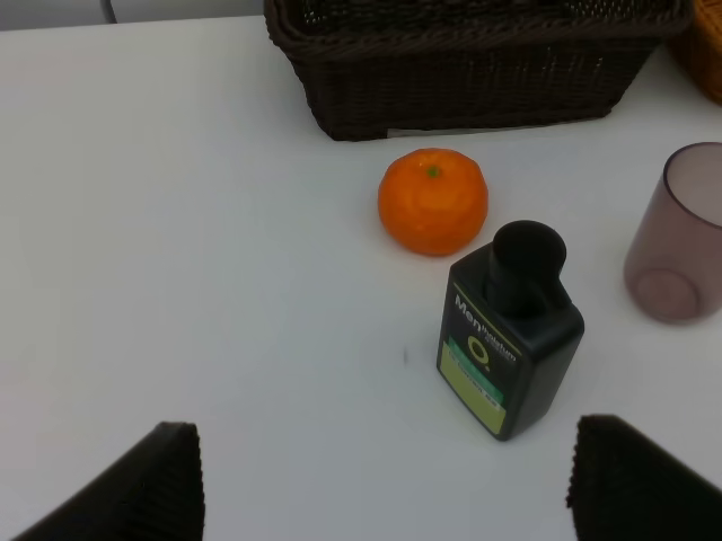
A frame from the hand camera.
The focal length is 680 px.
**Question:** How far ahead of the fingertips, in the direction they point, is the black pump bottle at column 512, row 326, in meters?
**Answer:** 0.179 meters

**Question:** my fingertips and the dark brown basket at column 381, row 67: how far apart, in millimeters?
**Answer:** 389 millimeters

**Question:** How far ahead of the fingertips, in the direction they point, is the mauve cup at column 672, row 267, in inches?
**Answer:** 10.2 inches

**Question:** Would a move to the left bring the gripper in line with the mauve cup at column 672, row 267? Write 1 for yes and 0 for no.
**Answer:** 0

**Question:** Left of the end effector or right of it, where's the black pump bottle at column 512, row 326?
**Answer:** right

